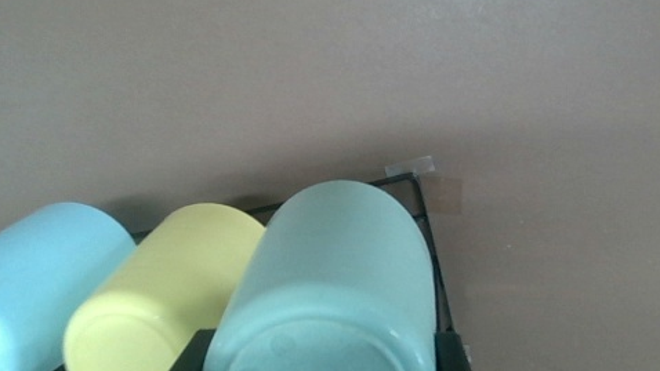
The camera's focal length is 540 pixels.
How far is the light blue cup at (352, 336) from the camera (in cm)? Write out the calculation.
True span ≈ 5.1 cm
Endpoints: (216, 336), (432, 336)
Span in the image = 432 - 216 = 216 px
Distance from the camera = focal length * true span / span in the image = 540 * 5.1 / 216 = 12.8 cm
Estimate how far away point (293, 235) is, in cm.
15.8
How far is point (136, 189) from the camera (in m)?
0.358
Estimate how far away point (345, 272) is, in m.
0.131
